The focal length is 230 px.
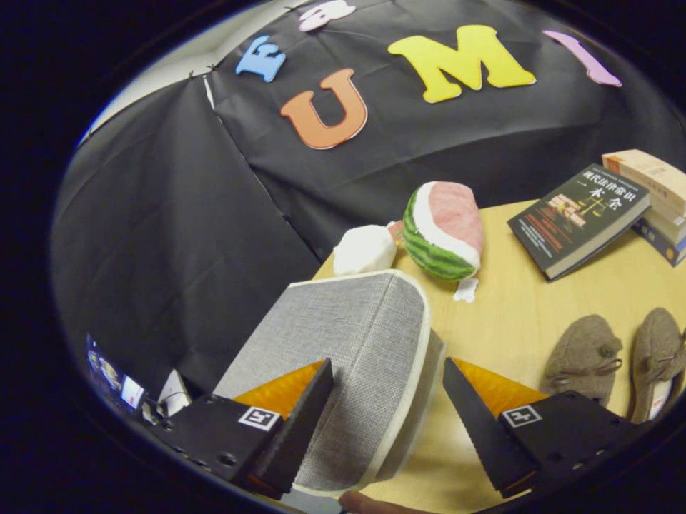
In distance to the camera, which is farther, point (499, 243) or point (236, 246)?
point (236, 246)

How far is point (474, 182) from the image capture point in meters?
0.562

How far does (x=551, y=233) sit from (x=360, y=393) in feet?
1.253

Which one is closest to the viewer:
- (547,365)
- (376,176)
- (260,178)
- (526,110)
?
(547,365)

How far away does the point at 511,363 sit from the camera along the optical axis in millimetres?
198

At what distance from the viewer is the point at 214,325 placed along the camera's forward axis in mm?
790

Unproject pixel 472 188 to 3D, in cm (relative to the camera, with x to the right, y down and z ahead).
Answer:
(37.3, -24.2, 57.7)

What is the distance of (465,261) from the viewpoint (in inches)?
12.25

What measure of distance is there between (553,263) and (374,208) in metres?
0.635

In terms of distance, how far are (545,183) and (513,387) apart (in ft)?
2.233

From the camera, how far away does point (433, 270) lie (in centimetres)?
35.5

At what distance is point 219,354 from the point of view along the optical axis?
0.782m

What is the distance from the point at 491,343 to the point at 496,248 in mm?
238

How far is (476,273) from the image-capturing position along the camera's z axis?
1.198 feet

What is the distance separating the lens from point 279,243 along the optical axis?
99.9cm

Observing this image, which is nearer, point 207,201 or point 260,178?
point 207,201

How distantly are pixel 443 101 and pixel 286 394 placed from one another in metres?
0.734

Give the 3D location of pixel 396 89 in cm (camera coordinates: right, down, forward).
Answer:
(11.3, -56.4, 48.3)

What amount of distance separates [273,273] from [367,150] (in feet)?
2.222

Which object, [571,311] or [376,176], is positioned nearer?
[571,311]

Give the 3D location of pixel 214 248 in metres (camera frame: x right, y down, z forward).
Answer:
(-0.522, -0.039, 0.818)

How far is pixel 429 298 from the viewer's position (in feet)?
1.261

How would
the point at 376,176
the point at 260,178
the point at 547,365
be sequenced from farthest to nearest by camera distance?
the point at 260,178
the point at 376,176
the point at 547,365
